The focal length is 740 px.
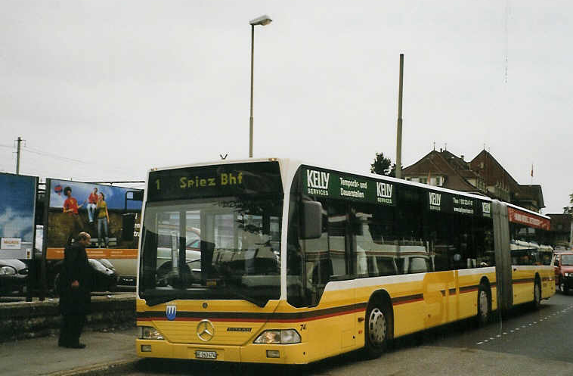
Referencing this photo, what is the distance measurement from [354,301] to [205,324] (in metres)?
2.22

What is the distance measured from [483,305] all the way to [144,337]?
8511mm

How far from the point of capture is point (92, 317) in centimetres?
1323

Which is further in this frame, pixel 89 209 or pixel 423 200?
pixel 89 209

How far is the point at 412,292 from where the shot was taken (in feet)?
40.2

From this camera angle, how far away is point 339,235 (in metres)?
10.2

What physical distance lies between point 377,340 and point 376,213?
1.91 meters

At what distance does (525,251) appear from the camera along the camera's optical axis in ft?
63.4

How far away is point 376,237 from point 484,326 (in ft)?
19.1

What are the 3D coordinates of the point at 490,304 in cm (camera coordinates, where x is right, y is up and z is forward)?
(449, -257, 1616)

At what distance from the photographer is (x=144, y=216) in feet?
33.0

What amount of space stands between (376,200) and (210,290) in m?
3.30

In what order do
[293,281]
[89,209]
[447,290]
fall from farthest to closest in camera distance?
[89,209] → [447,290] → [293,281]

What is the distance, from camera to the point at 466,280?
1482cm

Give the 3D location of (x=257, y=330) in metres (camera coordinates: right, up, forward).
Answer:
(-0.35, -1.73, 8.99)

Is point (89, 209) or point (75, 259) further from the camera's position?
point (89, 209)

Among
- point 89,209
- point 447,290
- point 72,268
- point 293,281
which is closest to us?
point 293,281

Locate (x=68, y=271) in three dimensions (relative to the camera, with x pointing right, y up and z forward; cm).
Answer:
(-328, -126, 1117)

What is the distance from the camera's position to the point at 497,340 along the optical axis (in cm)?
1323

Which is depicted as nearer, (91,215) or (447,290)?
(447,290)

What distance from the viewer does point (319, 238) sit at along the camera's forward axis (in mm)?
9571

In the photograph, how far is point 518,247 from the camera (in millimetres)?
18722

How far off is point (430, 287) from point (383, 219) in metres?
2.24
